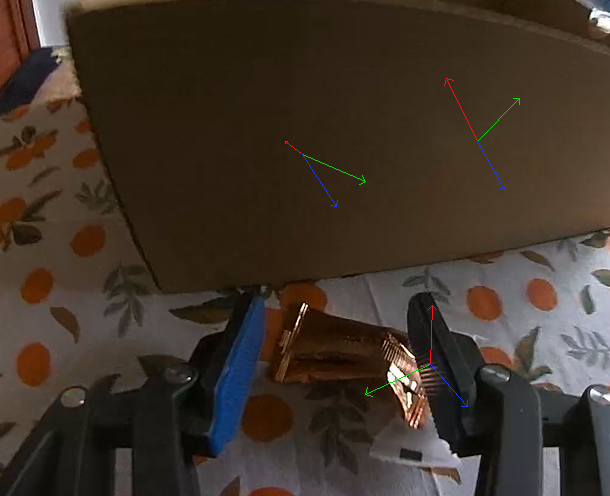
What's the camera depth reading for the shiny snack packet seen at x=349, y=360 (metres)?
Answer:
0.128 m
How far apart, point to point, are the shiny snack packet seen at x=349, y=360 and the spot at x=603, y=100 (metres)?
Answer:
0.135 m
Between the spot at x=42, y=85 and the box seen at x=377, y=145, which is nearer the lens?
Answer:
the box seen at x=377, y=145
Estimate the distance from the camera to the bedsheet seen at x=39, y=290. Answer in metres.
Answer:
0.147 m
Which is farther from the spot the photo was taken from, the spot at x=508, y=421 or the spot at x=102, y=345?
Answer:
the spot at x=102, y=345
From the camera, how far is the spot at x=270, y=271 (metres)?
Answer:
0.151 m
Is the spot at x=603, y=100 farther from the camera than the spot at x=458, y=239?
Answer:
no
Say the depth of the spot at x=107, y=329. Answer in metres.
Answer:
0.141 m
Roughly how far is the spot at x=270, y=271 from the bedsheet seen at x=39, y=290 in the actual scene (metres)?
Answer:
0.117 m
